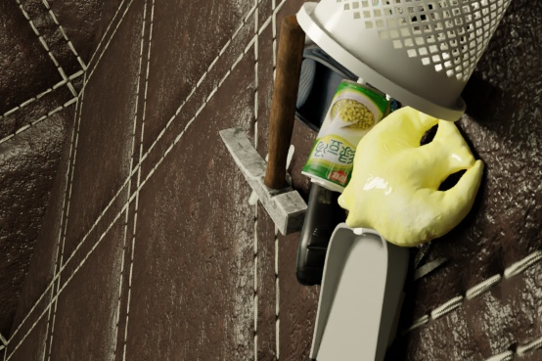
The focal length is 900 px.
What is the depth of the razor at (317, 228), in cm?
111.8
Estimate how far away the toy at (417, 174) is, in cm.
92.9
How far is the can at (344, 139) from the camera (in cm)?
102.3
